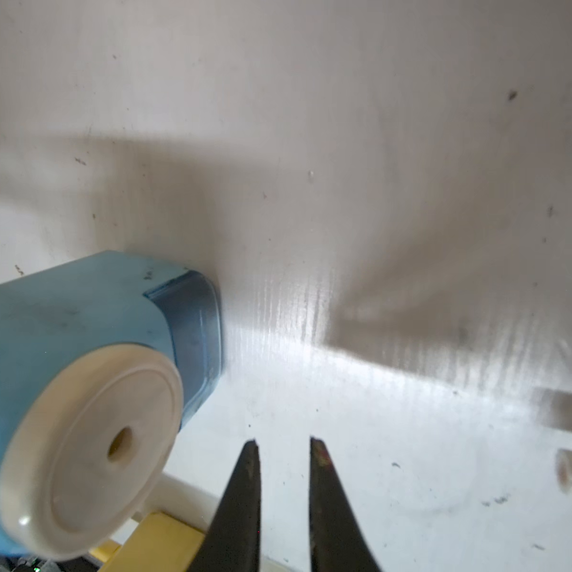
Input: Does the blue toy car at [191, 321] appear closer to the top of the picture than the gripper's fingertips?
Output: Yes.
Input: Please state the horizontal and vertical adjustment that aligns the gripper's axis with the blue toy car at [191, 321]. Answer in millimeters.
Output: Move the gripper 31 mm to the left and 26 mm up.
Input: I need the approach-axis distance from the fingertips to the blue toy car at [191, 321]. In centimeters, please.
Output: 3.3 cm or so.
